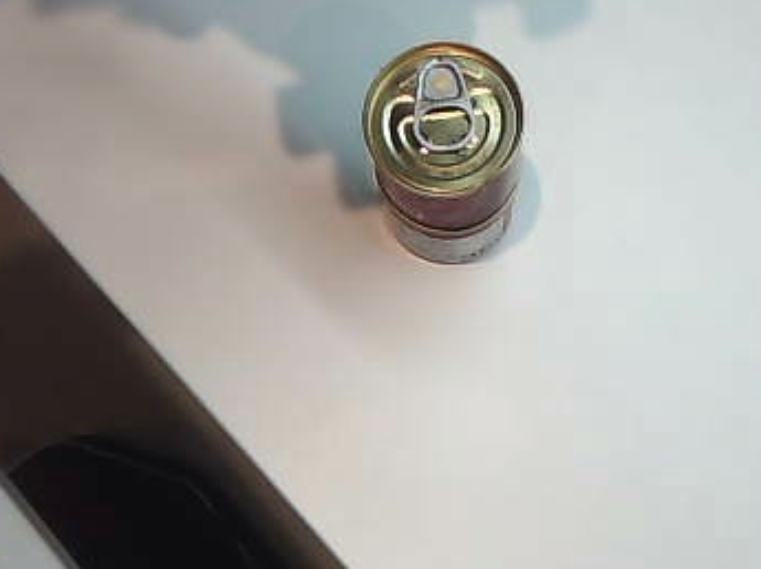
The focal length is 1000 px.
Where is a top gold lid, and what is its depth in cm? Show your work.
Position in the image: (444, 111)
Edge pixels: (365, 119), (521, 119)
Size in pixels = 521 - 365 = 156 px
Physical size ≈ 5.3 cm
Distance = focal length × physical size / size in pixels = 1000 × 5.3 / 156 = 34.0 cm
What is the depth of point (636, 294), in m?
0.399
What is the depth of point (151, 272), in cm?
40.1
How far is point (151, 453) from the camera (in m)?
1.132
